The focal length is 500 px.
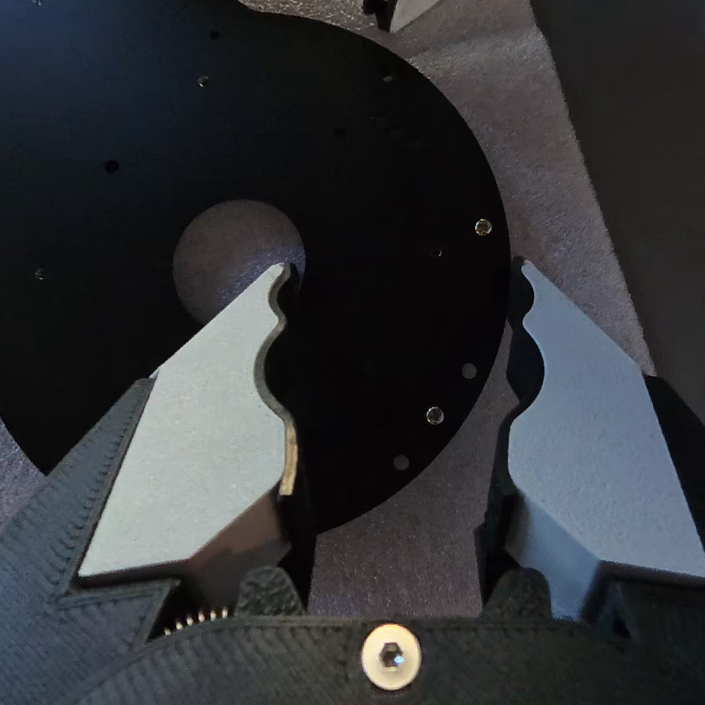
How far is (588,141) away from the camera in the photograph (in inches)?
5.76

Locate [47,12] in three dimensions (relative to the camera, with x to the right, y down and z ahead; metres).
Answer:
(-0.095, -0.110, 0.162)

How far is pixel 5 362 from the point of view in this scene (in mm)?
160

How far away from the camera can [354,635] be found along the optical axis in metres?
0.055

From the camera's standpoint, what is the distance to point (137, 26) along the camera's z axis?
0.517 ft

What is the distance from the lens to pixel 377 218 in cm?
14.6

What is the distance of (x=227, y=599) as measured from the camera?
0.074 metres

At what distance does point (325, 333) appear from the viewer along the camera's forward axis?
0.483 ft

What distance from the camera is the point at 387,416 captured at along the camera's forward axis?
14.4cm

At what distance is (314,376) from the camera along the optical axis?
14.8 cm
